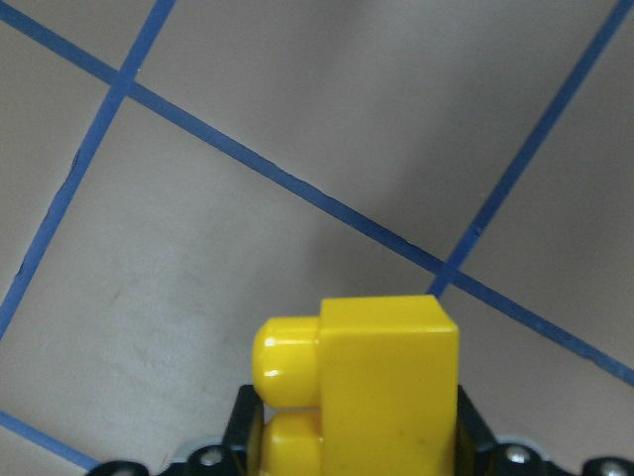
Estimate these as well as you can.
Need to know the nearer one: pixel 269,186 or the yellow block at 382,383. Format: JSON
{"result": "yellow block at 382,383"}
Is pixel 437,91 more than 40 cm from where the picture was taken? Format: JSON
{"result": false}
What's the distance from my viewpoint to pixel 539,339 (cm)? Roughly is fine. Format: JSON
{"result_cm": 31}
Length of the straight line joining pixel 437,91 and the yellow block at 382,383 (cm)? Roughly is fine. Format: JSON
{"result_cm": 22}
